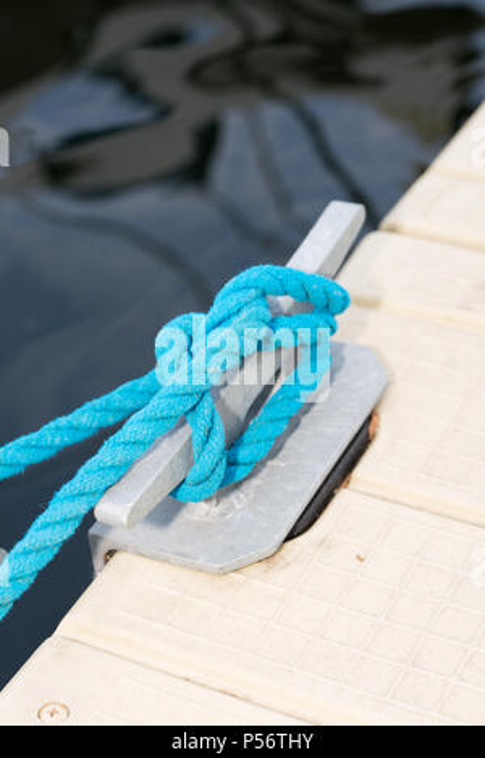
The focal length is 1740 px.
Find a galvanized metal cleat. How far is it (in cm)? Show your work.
Position in the image: (278, 474)
Edge pixels: (101, 568), (362, 209)
Span in the image = √((362 - 101)² + (568 - 209)²) = 444 px
Physical span ≈ 23.0 cm
Distance = focal length · physical span / span in the image = 1740 · 23.0 / 444 = 90.1 cm
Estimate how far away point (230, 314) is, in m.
0.893
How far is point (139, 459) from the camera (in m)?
0.841
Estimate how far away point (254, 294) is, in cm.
90.5
